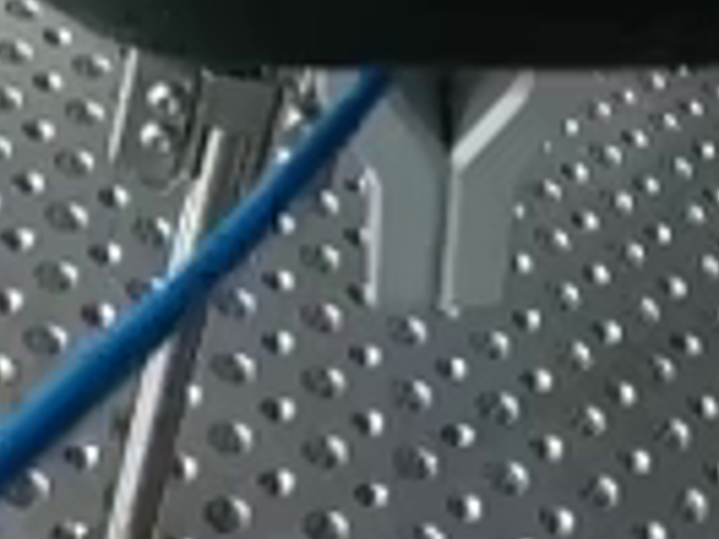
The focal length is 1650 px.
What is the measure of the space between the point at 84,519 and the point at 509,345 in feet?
0.372

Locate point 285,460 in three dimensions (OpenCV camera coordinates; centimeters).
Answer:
(-1.5, 3.9, 34.2)

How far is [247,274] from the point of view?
14.98 inches

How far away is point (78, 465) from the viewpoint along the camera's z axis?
0.335 m

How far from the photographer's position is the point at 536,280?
404mm

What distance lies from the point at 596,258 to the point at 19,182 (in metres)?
0.143

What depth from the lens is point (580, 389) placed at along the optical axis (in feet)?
1.243

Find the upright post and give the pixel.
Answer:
(149, 400)

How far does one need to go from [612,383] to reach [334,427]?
71 millimetres

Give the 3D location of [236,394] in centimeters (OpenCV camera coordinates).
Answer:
(-2.6, 2.7, 35.2)

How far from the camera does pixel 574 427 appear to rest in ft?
1.215

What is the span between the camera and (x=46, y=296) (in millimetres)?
360

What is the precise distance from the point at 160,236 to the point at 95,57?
2.64 inches

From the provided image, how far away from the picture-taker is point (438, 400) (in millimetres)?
366

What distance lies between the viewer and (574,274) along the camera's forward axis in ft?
1.340
